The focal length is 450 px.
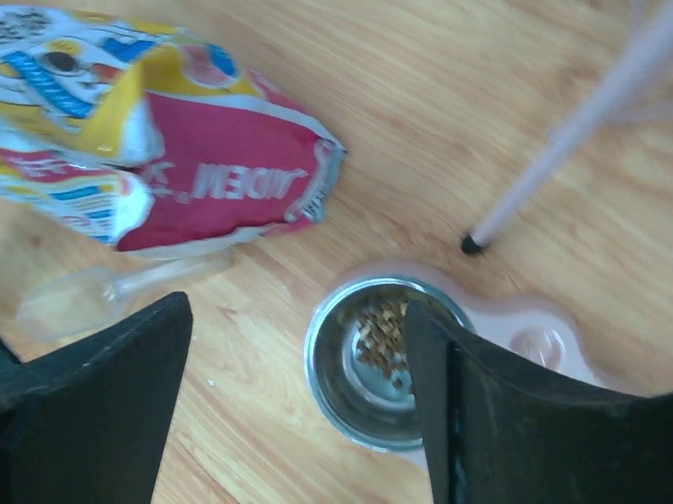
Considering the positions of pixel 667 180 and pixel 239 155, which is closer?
pixel 239 155

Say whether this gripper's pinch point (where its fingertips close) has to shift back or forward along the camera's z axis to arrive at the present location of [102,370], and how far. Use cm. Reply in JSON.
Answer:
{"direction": "back", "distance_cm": 6.2}

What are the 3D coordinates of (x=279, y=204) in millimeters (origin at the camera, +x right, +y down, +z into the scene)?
(-45, -37, 351)

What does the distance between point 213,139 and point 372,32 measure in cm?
22.9

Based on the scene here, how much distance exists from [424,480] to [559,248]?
22.3 centimetres

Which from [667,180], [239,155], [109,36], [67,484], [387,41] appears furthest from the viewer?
[387,41]

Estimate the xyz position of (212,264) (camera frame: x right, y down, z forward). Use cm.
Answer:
(-12.4, 1.2, 44.7)

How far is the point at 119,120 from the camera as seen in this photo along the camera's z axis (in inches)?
8.83

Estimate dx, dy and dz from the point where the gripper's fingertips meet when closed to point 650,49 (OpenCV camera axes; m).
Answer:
(0.136, -0.096, 0.031)

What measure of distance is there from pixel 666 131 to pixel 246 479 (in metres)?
0.465

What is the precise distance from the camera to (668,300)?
0.354 meters

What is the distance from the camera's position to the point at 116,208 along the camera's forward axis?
23.7 centimetres

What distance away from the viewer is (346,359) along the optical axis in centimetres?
39.2

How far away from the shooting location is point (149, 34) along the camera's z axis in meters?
0.348

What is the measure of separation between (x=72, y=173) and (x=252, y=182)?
0.372 ft

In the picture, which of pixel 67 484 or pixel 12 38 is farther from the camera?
pixel 12 38

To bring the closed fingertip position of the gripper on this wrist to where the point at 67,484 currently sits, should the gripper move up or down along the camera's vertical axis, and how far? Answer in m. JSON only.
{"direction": "down", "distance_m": 0.023}

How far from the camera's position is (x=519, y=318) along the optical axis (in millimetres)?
329

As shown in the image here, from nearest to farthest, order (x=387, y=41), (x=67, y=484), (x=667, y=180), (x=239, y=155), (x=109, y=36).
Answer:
(x=67, y=484) → (x=239, y=155) → (x=109, y=36) → (x=667, y=180) → (x=387, y=41)

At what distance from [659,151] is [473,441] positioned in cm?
37.9

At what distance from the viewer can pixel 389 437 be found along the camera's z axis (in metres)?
0.347

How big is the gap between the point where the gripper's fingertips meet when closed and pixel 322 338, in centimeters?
22.7

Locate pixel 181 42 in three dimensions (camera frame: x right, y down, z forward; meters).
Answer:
(-0.103, -0.140, 0.293)

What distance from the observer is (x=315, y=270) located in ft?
1.386

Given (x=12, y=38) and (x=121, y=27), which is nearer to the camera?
(x=12, y=38)

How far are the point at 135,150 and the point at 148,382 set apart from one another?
140 millimetres

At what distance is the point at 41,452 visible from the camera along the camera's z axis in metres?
0.067
